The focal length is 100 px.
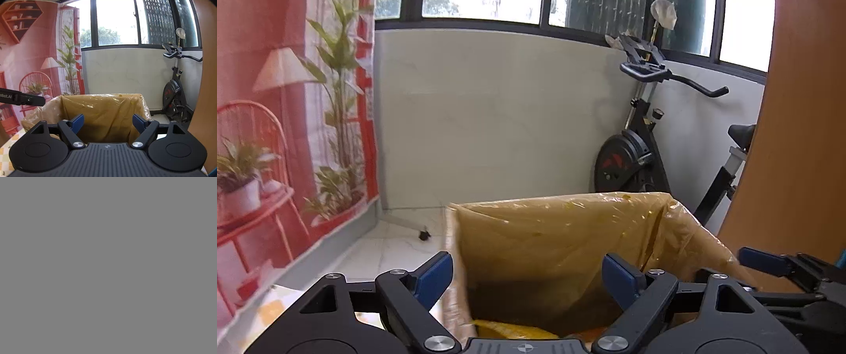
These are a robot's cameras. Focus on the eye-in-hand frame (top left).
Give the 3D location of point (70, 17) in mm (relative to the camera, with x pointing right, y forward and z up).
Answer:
(-504, 1028, 972)

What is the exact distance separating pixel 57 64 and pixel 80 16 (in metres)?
1.112

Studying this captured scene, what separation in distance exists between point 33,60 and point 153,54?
1.549m

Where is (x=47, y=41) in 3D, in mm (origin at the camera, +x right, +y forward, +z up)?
(-668, 875, 536)

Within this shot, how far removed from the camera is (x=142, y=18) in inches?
52.14

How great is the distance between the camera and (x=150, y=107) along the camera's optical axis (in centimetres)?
158.0

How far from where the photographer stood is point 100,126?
1.078 feet

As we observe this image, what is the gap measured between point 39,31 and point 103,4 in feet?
4.015

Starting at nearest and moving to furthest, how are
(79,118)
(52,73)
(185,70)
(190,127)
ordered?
(79,118), (190,127), (52,73), (185,70)

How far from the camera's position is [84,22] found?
4.785 feet

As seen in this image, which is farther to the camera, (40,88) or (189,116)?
(40,88)

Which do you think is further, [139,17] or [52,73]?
[139,17]

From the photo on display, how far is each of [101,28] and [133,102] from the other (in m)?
1.604

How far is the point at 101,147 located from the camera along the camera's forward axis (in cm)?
5.4

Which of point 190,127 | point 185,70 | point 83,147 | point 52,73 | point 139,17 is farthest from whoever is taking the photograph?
point 139,17

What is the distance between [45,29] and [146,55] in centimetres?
138.0

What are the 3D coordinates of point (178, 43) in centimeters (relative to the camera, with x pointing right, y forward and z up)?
(112.8, 119.8, 74.2)

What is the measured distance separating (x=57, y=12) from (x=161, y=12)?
5.471 ft

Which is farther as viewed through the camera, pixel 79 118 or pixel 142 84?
pixel 142 84

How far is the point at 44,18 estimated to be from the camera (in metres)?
0.753

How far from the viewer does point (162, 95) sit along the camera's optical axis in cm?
148.1

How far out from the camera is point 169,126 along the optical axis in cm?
7.5

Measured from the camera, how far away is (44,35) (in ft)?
2.694
